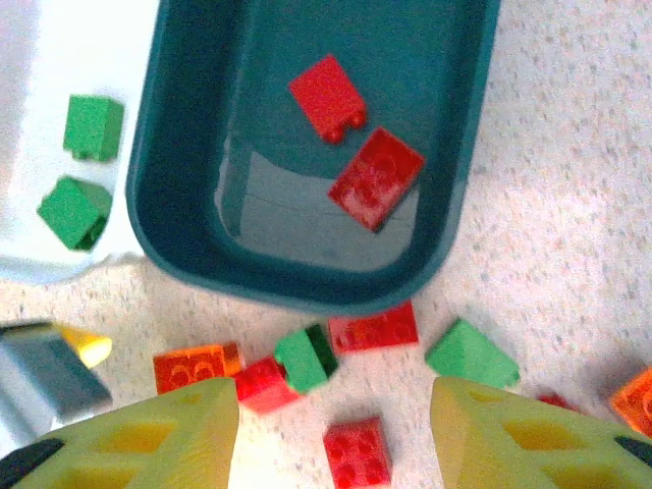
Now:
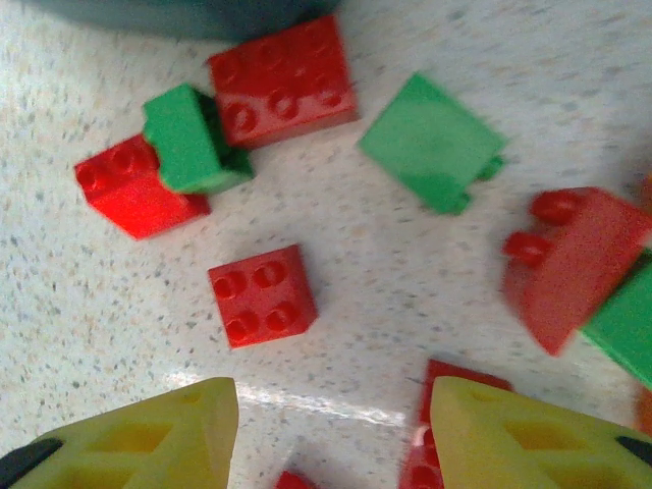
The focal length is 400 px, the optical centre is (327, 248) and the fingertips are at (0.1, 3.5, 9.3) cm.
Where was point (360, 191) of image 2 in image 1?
[422, 382]
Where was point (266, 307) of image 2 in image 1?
[363, 464]
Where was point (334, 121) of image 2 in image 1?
[405, 341]
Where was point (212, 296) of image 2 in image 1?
[316, 449]
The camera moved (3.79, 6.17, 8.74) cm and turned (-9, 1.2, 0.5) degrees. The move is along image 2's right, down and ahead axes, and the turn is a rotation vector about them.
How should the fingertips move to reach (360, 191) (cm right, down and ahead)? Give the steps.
In image 1: (422, 382)
Lens distortion: small
Without the rotation = (422, 382) rotated by (9, -1.2, -0.5) degrees = (411, 314)
Parallax in y = 314 - 191 = 123 px
Pixels from centre = 314 - 248 = 66 px
Depth = (focal length × move down - pixels from centre × move ahead) / parallax = (400 × 6.17 - 66 × 8.74) / 123 = (2468 - 576.84) / 123 = 1891.16 / 123 = 15.4 cm
Right of the camera = (x - centre x) × depth / focal length = (360 - 327) × 15.4 / 400 = 1.3 cm
Down from the camera = (y - centre y) × depth / focal length = (191 - 248) × 15.4 / 400 = -2.2 cm
Offset = (right, down, depth) - fingertips = (1.3, -2.2, 15.4) - (0.1, 3.5, 9.3) = (1.2, -5.7, 6.1) cm
If I closed now, would that point be between the fingertips? no
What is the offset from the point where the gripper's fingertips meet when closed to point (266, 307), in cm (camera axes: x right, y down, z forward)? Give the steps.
In image 1: (363, 464)
Lens distortion: small
Without the rotation = (363, 464) rotated by (9, -1.2, -0.5) degrees = (354, 388)
Parallax in x = 354 - 266 = 88 px
Pixels from centre = 354 - 327 = 27 px
Depth = (focal length × move right - pixels from centre × move ahead) / parallax = (400 × 3.79 - 27 × 8.74) / 88 = (1516 - 235.98) / 88 = 1280.02 / 88 = 14.5 cm
Right of the camera = (x - centre x) × depth / focal length = (266 - 327) × 14.5 / 400 = -2.2 cm
Down from the camera = (y - centre y) × depth / focal length = (307 - 248) × 14.5 / 400 = 2.1 cm
Offset = (right, down, depth) - fingertips = (-2.2, 2.1, 14.5) - (0.1, 3.5, 9.3) = (-2.3, -1.4, 5.2) cm
If I closed now, would that point be between the fingertips? no
